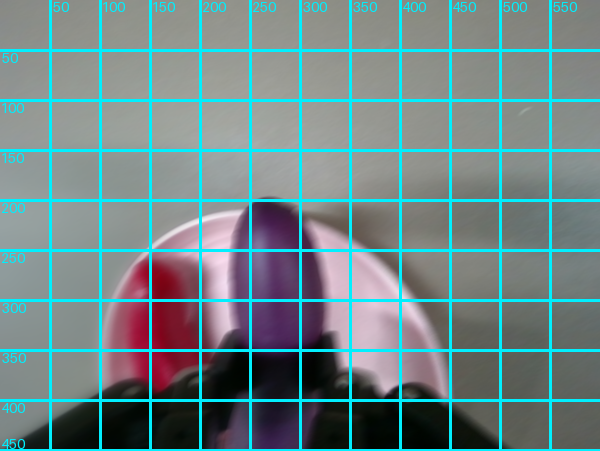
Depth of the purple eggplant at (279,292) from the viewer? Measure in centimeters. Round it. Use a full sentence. The camera is separated from the purple eggplant at (279,292) by 13cm.
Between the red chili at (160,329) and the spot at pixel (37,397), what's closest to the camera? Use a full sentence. Between the red chili at (160,329) and the spot at pixel (37,397), the one more in the foreground is the red chili at (160,329).
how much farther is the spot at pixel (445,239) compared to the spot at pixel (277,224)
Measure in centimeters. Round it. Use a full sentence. The additional distance from the camera to the spot at pixel (445,239), beyond the spot at pixel (277,224), is 6cm.
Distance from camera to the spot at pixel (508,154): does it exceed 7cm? yes
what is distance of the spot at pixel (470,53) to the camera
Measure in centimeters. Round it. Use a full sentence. Measured from the camera, the spot at pixel (470,53) is 18cm away.
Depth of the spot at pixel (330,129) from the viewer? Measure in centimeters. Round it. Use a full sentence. The distance from the camera to the spot at pixel (330,129) is 20cm.
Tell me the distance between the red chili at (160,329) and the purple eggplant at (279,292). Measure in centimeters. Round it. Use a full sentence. The straight-line distance between the red chili at (160,329) and the purple eggplant at (279,292) is 10cm.
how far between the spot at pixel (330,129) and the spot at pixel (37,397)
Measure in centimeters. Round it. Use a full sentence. As the crow flies, the spot at pixel (330,129) to the spot at pixel (37,397) is 29cm.
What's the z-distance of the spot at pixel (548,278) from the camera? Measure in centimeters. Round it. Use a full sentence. The spot at pixel (548,278) lies at roughly 18cm from the camera.
